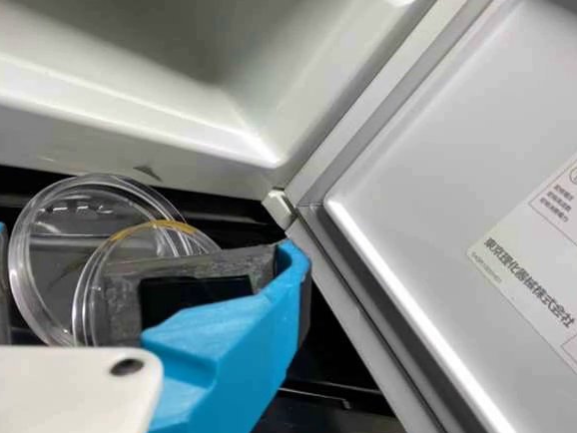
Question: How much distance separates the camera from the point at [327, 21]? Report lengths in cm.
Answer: 30.2 cm

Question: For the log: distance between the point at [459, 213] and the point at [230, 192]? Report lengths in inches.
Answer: 5.9 in

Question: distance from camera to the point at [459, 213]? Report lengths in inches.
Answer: 9.6 in

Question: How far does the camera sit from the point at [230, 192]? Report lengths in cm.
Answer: 31.4 cm

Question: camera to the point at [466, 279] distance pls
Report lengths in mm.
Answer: 235 mm

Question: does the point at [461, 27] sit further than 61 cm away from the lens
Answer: Nope

